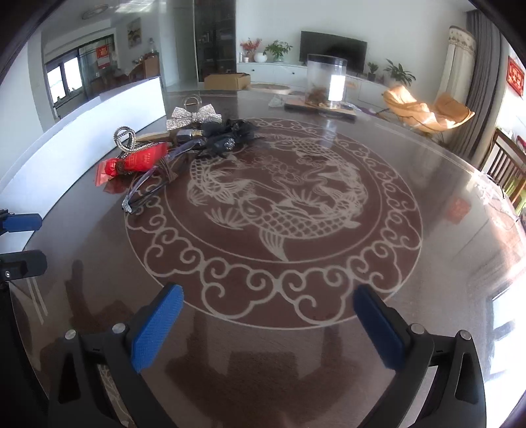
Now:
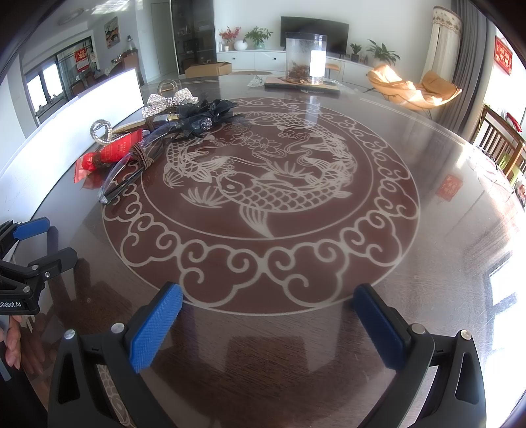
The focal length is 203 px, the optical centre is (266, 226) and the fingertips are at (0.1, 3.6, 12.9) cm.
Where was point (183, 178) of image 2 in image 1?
[207, 197]
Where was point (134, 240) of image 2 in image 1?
[158, 251]
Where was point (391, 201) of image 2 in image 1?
[396, 232]
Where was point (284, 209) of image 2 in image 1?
[299, 236]
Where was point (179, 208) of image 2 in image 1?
[201, 225]
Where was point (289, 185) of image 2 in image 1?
[305, 213]
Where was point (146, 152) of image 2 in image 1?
[170, 165]
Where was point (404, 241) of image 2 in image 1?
[405, 270]
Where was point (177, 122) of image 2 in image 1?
[201, 139]
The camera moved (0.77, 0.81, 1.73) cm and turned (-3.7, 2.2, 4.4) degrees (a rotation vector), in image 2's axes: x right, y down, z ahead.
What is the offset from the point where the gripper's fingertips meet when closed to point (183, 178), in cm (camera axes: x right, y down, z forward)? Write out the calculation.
Same point in image 1: (207, 197)
Lens distortion: too large to triangulate
Estimated depth ~ 17.8 cm
Right of the camera ~ -7.9 cm
Down from the camera ~ -4.5 cm
Offset = (right, down, depth) - fingertips = (-7.9, -4.5, 17.8) - (0.1, 3.6, 12.9) = (-8.0, -8.1, 4.9) cm
Would closing now pinch that exact spot? no
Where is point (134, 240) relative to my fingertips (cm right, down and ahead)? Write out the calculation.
Same point in image 1: (158, 251)
Lens distortion: too large to triangulate
Estimated depth ~ 13.8 cm
Right of the camera ~ -10.6 cm
Down from the camera ~ 1.1 cm
Offset = (right, down, depth) - fingertips = (-10.6, 1.1, 13.8) - (0.1, 3.6, 12.9) = (-10.7, -2.5, 0.9) cm
Would closing now pinch that exact spot? no
